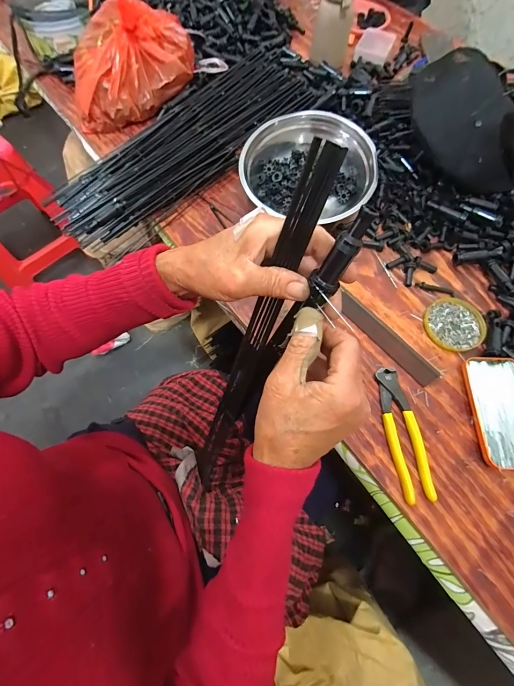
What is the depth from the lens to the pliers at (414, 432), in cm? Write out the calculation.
Edge pixels: (390, 368), (429, 501)
Real size across the line of sight ≈ 18.0 cm
Size in the image = √((429 − 390)² + (501 − 368)²) = 139 px
Focal length ≈ 320 px
Depth = focal length × real size / size in the image = 320 × 18.0 / 139 = 41.4 cm
